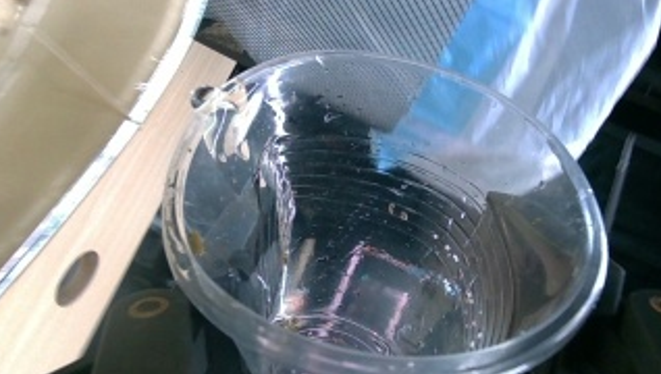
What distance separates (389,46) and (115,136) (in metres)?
0.147

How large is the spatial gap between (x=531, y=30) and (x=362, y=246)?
128 mm

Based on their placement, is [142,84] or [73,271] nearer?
[142,84]

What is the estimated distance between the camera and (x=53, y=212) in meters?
0.153

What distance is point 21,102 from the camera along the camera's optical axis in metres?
0.161

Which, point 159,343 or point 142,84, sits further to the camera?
point 142,84

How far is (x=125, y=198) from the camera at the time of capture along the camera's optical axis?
422 millimetres

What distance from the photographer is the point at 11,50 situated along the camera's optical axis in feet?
0.515

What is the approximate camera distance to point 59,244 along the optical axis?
346 millimetres

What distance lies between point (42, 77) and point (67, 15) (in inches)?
0.94

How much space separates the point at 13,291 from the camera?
31.6 centimetres

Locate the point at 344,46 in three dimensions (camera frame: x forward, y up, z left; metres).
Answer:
(0.258, 0.080, -0.008)

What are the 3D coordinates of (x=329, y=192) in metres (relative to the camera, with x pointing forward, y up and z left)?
(0.157, -0.002, 0.000)

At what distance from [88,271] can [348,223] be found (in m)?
0.339

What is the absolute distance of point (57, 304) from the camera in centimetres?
37.8

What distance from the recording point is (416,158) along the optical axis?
143 millimetres

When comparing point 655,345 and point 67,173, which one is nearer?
point 655,345
